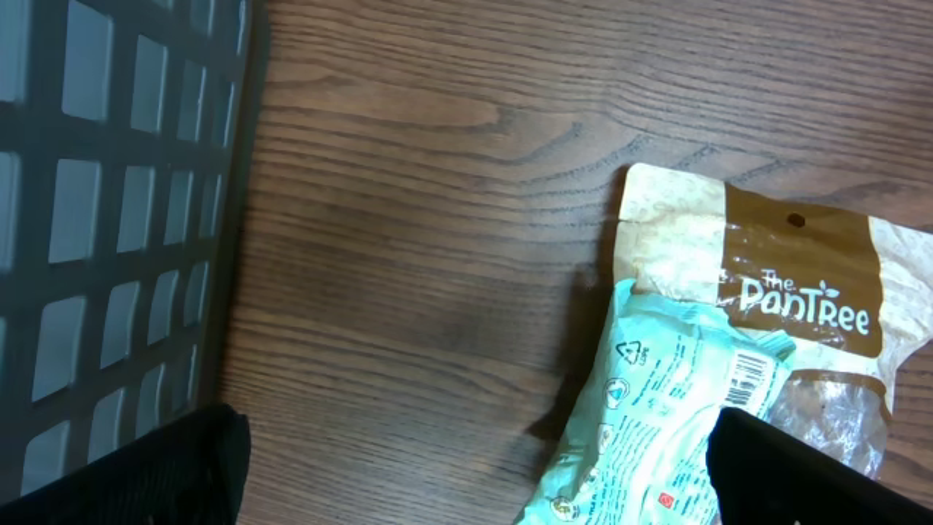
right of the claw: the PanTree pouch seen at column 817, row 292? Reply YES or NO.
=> YES
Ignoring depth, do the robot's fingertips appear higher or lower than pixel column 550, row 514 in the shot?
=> higher
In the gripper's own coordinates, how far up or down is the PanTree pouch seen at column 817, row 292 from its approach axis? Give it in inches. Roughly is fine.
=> 1 inch down
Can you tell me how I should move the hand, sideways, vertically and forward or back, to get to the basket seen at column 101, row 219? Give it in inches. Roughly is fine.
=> 4 inches left / 1 inch up / 2 inches forward
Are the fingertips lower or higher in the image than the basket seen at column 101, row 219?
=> lower
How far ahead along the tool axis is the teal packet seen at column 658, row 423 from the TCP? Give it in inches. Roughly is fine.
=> 3 inches
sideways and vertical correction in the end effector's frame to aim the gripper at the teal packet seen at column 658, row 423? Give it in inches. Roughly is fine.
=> 3 inches right and 3 inches down
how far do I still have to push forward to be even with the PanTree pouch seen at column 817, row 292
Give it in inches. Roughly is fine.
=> 4 inches
